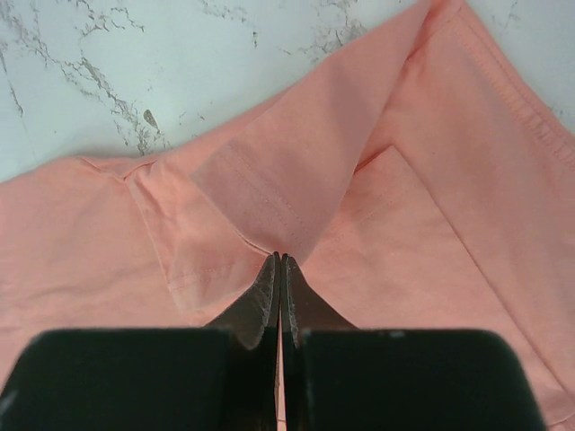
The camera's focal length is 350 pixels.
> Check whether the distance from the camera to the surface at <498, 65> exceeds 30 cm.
No.
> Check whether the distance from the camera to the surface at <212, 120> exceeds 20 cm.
Yes.
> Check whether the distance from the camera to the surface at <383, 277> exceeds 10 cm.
Yes.
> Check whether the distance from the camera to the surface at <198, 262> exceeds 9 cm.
Yes.
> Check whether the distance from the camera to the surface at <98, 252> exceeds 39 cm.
No.
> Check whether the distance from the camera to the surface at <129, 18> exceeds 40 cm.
No.
